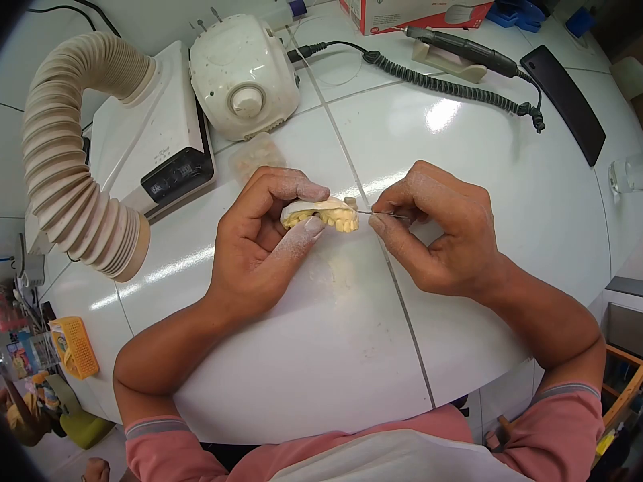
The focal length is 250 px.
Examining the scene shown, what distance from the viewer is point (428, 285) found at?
175mm

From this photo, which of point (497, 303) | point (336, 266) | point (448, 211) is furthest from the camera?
point (336, 266)

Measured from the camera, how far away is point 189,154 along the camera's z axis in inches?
7.86

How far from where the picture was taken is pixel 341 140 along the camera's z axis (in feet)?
0.803

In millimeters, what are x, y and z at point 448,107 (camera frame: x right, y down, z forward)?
(145, -154, 226)

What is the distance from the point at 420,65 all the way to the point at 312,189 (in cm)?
22.3

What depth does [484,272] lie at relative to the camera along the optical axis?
6.39 inches

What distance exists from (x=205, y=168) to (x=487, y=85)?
349 millimetres

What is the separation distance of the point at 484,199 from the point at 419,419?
0.886ft

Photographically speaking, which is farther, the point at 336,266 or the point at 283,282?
the point at 336,266

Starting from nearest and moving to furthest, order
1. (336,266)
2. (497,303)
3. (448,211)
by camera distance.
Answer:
1. (448,211)
2. (497,303)
3. (336,266)

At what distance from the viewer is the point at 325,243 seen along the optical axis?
25.0 centimetres

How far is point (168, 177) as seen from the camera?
0.679ft

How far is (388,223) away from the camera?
0.611ft

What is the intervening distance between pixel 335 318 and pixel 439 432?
0.187 meters

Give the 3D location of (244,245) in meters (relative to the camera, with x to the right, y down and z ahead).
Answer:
(-0.059, 0.003, 0.184)

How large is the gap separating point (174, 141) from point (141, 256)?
11.7 centimetres

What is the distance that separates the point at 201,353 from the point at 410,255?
0.830ft

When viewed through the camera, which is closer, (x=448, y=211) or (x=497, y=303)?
(x=448, y=211)

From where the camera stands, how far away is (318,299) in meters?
0.252

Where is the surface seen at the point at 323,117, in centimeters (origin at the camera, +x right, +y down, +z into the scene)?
(0.0, -13.4, 24.6)

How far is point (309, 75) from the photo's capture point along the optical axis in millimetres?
246
